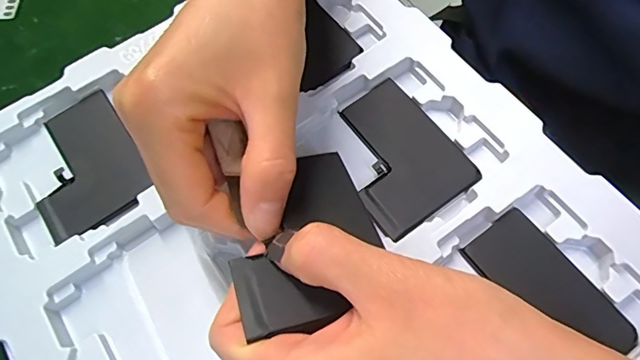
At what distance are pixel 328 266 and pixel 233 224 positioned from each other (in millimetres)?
52

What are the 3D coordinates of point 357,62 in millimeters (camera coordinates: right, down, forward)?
(21, -67, 272)

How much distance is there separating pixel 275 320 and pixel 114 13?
254 millimetres

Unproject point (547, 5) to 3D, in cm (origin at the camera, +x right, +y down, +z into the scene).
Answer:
(12.3, -9.5, 26.0)

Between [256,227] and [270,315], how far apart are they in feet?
0.114

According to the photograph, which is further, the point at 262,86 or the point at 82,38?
the point at 82,38

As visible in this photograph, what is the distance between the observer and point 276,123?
0.178m

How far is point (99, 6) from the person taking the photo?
32.4 centimetres

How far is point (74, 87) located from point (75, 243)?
98mm

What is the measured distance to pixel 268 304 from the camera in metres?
0.167

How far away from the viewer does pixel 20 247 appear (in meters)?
0.245

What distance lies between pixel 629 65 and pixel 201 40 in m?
0.194

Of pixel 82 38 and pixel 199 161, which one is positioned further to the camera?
pixel 82 38

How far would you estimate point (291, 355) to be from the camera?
14.9 centimetres

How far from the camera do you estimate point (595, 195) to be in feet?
0.762

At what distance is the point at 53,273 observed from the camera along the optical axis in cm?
23.4

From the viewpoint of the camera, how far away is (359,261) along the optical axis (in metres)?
0.150

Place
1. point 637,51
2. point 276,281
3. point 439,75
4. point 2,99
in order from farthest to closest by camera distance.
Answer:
point 2,99
point 439,75
point 637,51
point 276,281

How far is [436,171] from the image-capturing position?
0.249 metres

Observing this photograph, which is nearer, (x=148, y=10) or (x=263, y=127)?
(x=263, y=127)

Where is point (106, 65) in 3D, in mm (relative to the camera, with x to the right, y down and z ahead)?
(-126, -68, 283)

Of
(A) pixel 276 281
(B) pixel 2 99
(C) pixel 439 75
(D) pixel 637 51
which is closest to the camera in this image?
(A) pixel 276 281

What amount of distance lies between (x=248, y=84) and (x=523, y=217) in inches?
5.93
